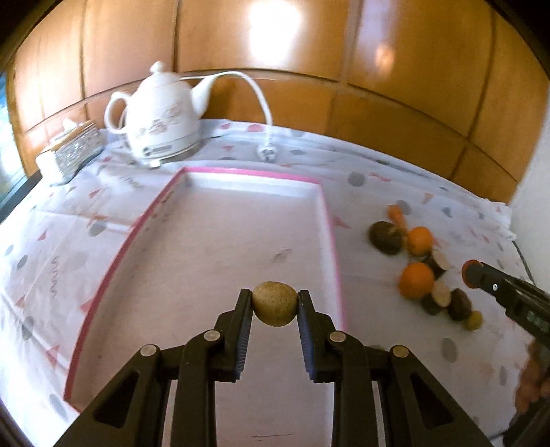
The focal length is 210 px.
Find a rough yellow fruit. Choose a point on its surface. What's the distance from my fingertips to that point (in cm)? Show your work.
Where the fingertips would meet: pixel (272, 294), depth ≈ 13.1 cm
Rough yellow fruit: pixel (274, 300), depth ≈ 10.4 cm
Forward = object depth - fingertip depth = 10.4 - 13.1 = -2.7 cm
Right of the fingertips ≈ 0.1 cm
Down from the fingertips ≈ -0.4 cm
Distance = √(forward² + right² + down²) = √((-2.7)² + 0.1² + (-0.4)²) = 2.7 cm
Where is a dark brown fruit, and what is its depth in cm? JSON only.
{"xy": [384, 235], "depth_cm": 22.8}
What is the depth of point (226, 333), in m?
0.077
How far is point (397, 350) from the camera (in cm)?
6.1
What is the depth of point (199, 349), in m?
0.065
